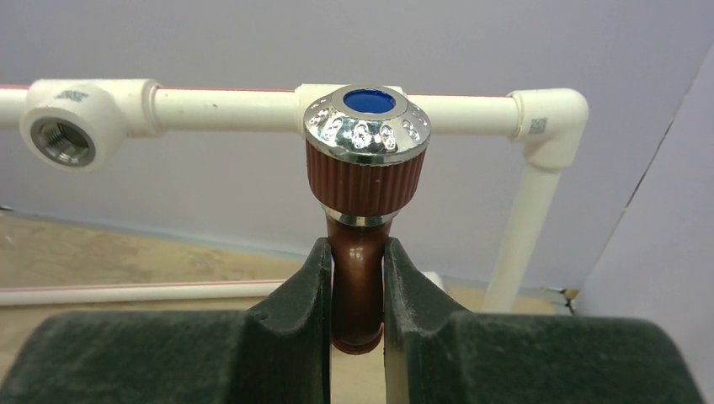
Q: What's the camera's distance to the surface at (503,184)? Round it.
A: 55 cm
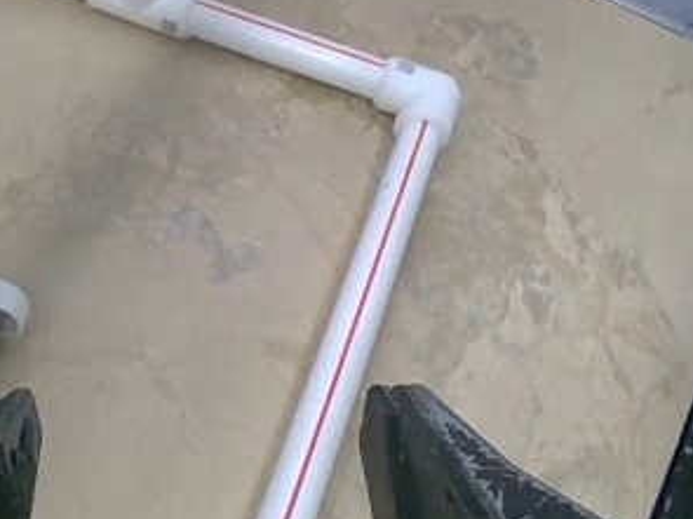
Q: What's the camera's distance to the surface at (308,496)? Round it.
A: 45 cm
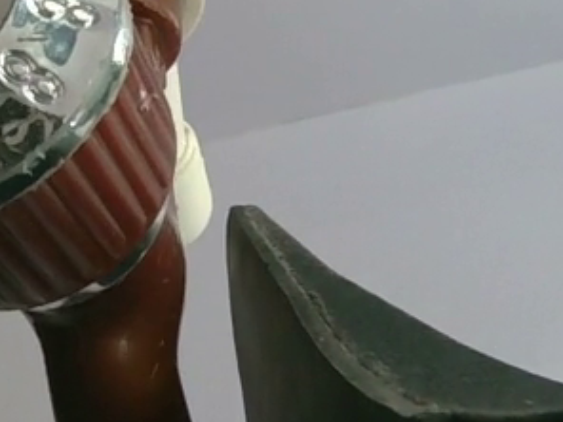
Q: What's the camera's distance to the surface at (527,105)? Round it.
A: 76 cm
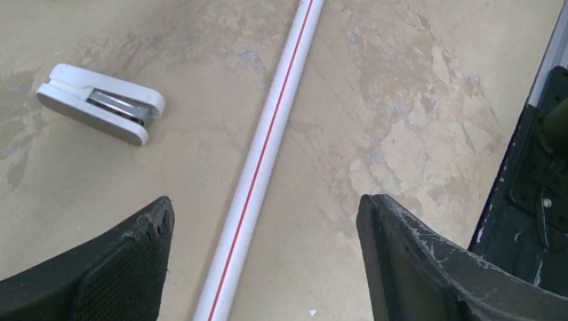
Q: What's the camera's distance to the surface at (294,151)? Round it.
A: 47 cm
